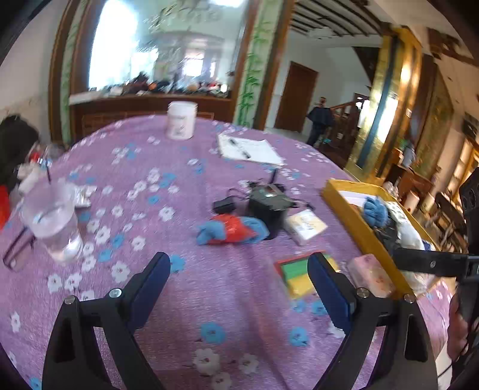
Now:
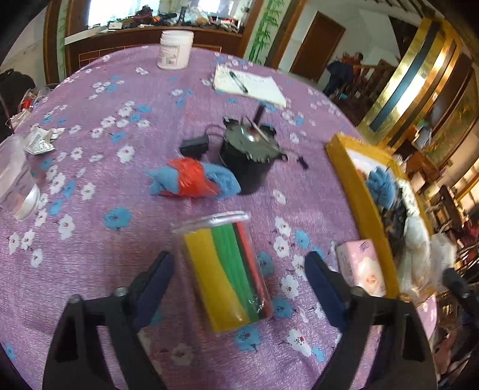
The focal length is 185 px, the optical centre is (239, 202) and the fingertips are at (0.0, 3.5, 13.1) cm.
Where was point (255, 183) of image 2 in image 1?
[277, 227]
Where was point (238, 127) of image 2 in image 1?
[258, 187]
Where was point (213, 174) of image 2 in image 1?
[249, 223]
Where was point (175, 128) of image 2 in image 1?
[202, 192]
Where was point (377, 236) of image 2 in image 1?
[377, 250]
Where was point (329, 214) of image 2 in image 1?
[335, 243]
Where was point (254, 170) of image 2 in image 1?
[278, 217]
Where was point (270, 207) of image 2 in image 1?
[290, 245]
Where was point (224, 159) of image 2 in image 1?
[253, 212]
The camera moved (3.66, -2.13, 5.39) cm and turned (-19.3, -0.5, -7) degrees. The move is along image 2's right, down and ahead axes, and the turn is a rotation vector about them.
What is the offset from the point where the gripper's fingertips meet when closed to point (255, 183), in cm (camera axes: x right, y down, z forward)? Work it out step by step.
In image 1: (277, 227)
Lens distortion: small
Without the rotation = (277, 227) rotated by (19.3, 0.5, 7) degrees = (279, 169)
Parallax in x = 279 - 255 = 24 px
Pixels from centre = 279 - 239 = 40 px
Depth = (focal length * move right - pixels from centre * move ahead) / parallax = (185 * 3.66 - 40 * 5.39) / 24 = (677.1 - 215.6) / 24 = 461.5 / 24 = 19.2 cm
Right of the camera = (x - centre x) * depth / focal length = (255 - 239) * 19.2 / 185 = 1.7 cm
Down from the camera = (y - centre y) * depth / focal length = (183 - 202) * 19.2 / 185 = -2.0 cm
Offset = (right, down, depth) - fingertips = (1.7, -2.0, 19.2) - (0.0, 3.5, 13.1) = (1.7, -5.5, 6.1) cm
Would closing now pinch that exact spot? no
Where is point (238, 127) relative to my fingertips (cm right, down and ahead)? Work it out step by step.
In image 1: (258, 187)
Lens distortion: small
Without the rotation = (258, 187) rotated by (19.3, 0.5, 7) degrees = (267, 123)
Parallax in x = 267 - 238 = 29 px
Pixels from centre = 267 - 239 = 28 px
Depth = (focal length * move right - pixels from centre * move ahead) / parallax = (185 * 3.66 - 28 * 5.39) / 29 = (677.1 - 150.92) / 29 = 526.18 / 29 = 18.1 cm
Right of the camera: about -0.1 cm
Down from the camera: about -7.8 cm
Offset = (right, down, depth) - fingertips = (-0.1, -7.8, 18.1) - (0.0, 3.5, 13.1) = (-0.1, -11.3, 5.0) cm
Would closing now pinch that exact spot? no
